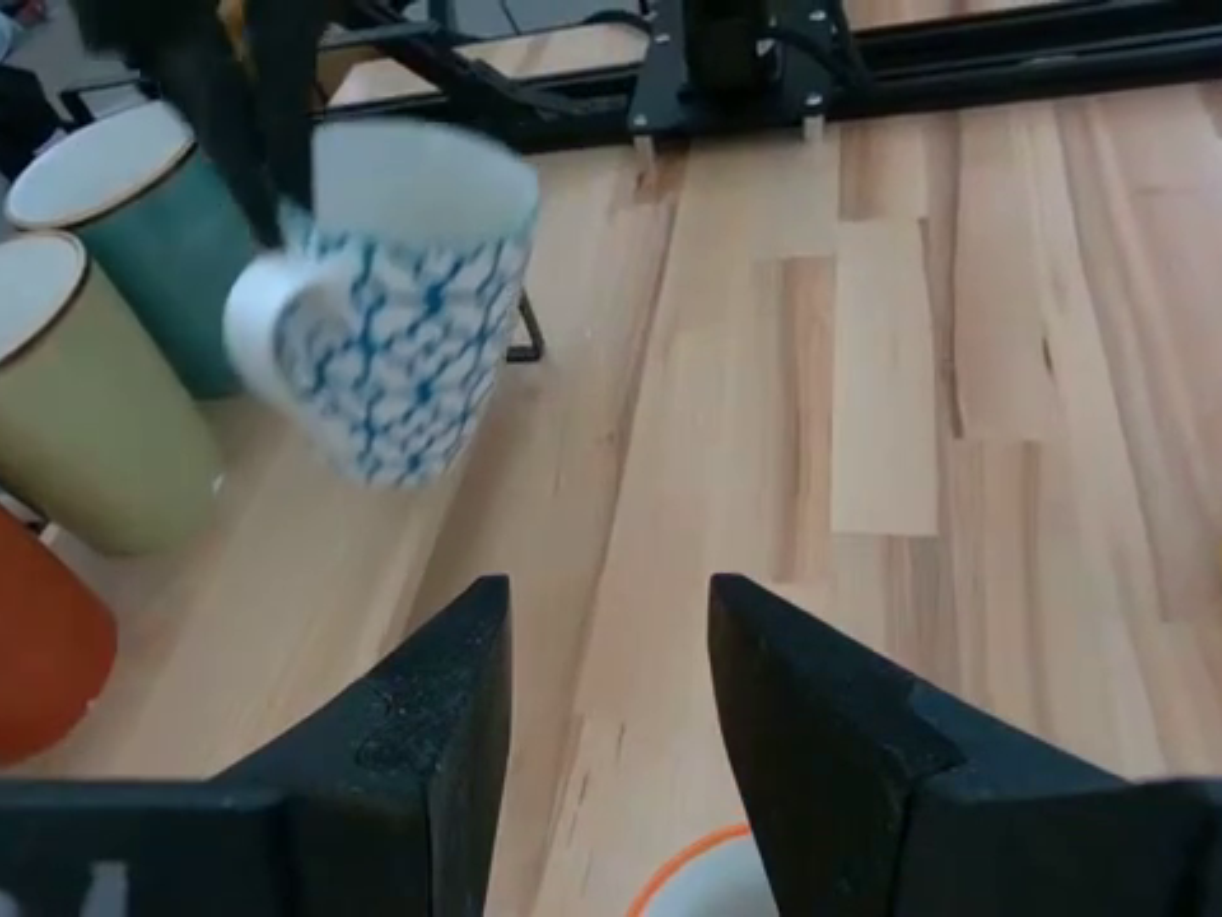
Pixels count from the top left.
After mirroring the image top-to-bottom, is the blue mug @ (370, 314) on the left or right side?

left

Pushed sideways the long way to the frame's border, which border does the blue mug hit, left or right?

right

